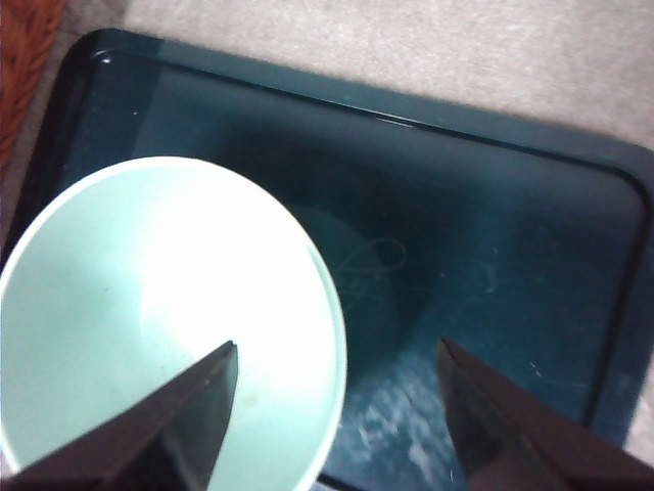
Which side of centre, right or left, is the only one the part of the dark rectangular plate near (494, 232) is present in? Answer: Right
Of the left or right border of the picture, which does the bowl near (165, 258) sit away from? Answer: Right
